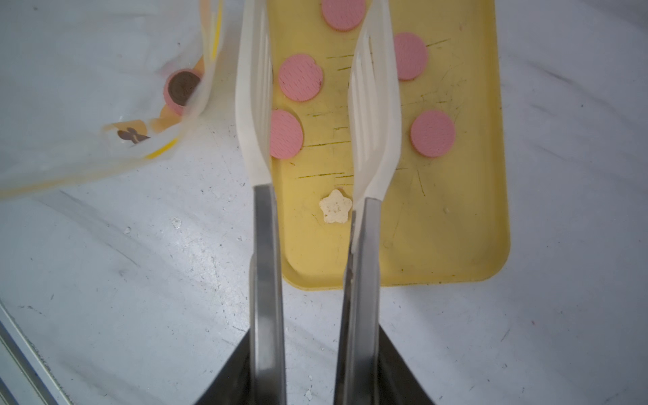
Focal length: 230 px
Query: Looking at the gripper, is the pale flower-shaped cookie @ x=336, y=206 off to its left or its right?
Result: right
Query: Please say distance from gripper finger tip until the pink cookie @ x=300, y=72.
Result: approximately 208 millimeters
Query: Check whether the yellow tray @ x=444, y=225 lies right of the TCP. Yes or no?
Result: yes
Query: How far does the TCP still need to travel forward to reach the level of the yellow tray @ x=444, y=225?
Result: approximately 126 millimeters
Query: How far forward of the tool tip is the pale flower-shaped cookie @ x=336, y=206, along the tool axis?
Result: approximately 129 millimeters
